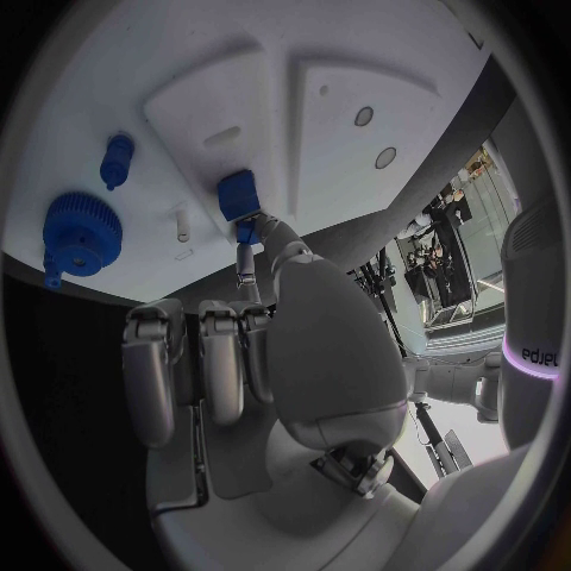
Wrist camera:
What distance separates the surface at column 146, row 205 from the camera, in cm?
7.6 centimeters
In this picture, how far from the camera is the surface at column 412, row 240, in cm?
239.4 centimeters
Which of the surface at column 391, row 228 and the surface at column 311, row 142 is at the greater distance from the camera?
the surface at column 391, row 228
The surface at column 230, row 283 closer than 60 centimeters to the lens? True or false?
true
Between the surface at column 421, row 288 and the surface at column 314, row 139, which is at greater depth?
the surface at column 421, row 288
